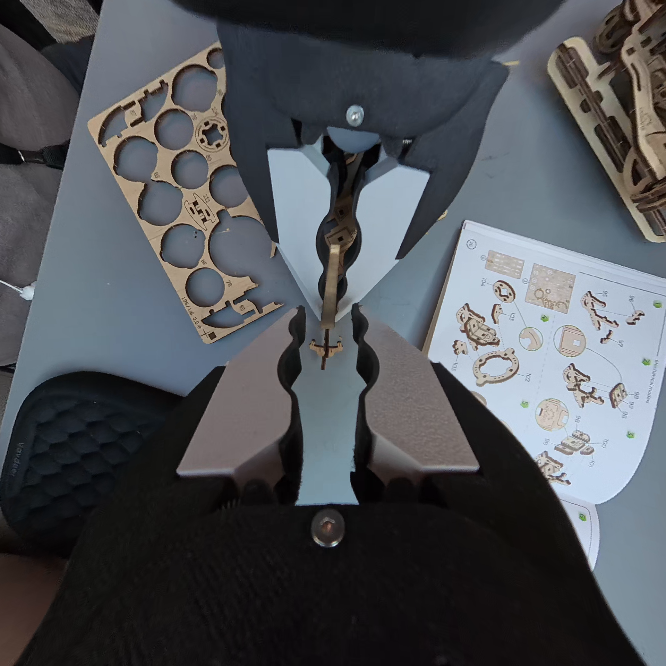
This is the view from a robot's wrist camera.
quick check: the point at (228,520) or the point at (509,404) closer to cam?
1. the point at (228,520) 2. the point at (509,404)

1. the point at (228,520)

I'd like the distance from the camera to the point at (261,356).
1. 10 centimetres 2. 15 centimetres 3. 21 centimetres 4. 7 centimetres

1. 10 centimetres

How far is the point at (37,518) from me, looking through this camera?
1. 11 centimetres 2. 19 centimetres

2. 19 centimetres

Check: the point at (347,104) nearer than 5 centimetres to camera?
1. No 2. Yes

1. No

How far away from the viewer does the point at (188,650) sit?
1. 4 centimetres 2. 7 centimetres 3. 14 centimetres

1. 4 centimetres

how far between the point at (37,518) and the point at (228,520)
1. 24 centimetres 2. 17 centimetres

1. 24 centimetres

